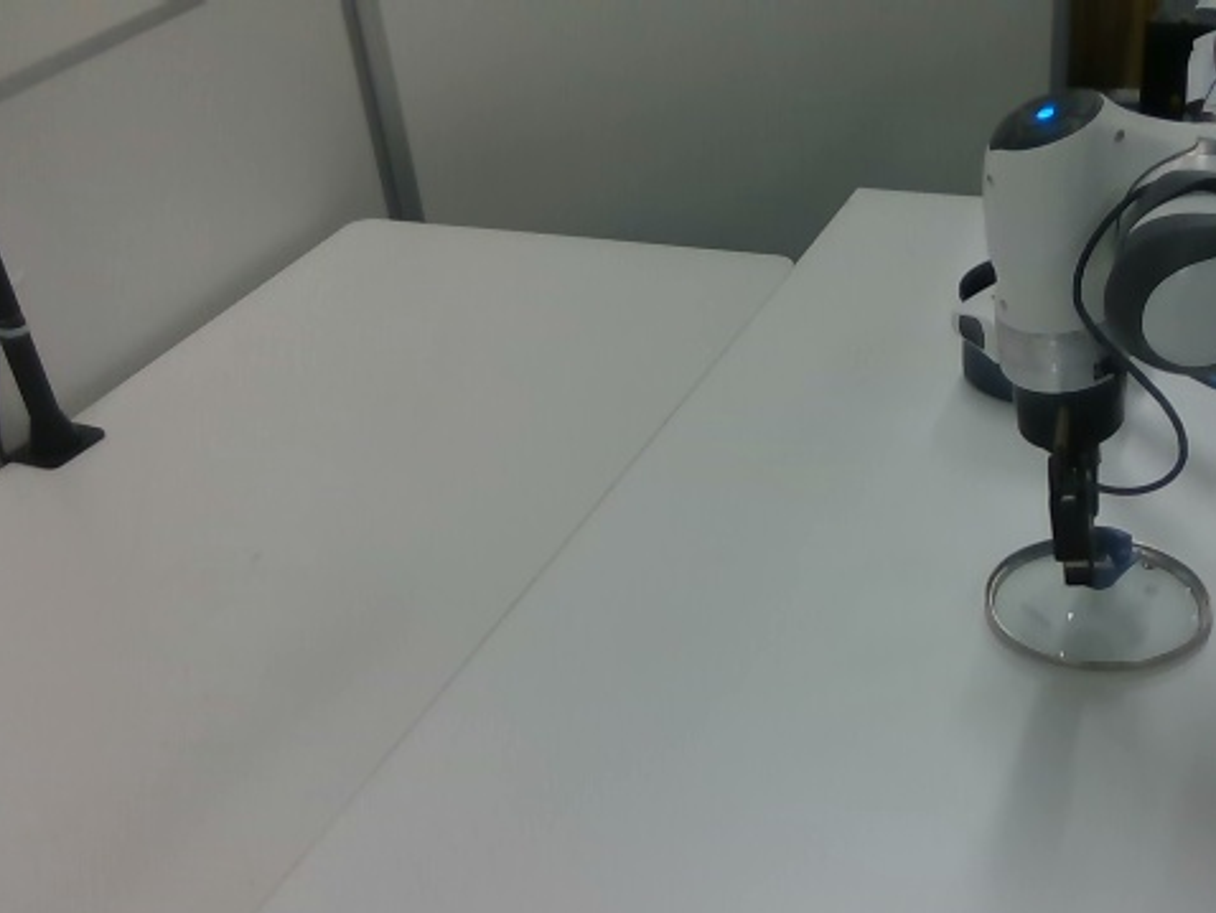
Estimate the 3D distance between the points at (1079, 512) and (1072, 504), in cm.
0.8
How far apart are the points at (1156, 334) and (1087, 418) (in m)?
0.165
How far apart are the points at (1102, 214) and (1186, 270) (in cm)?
10.6
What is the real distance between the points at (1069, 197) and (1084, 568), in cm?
29.1
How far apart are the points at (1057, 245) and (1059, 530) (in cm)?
21.0
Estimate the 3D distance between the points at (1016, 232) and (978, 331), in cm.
12.1
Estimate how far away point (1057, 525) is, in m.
1.075
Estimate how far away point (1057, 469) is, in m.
1.081
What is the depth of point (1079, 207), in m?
0.942
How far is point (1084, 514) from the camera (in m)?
1.065
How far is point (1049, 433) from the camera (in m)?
1.063
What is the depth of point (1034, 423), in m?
1.066
